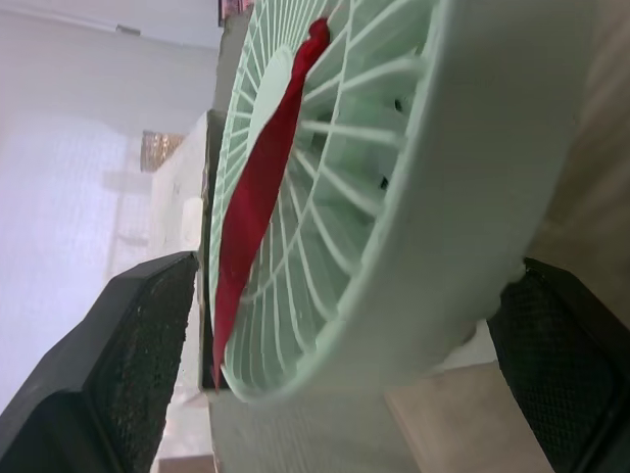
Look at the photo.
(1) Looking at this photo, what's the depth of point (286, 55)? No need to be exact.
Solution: I'd say 120 mm.
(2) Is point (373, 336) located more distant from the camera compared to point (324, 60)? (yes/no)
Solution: No
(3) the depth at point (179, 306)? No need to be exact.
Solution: It's about 90 mm away.
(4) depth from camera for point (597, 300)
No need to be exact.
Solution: 72 mm from the camera.
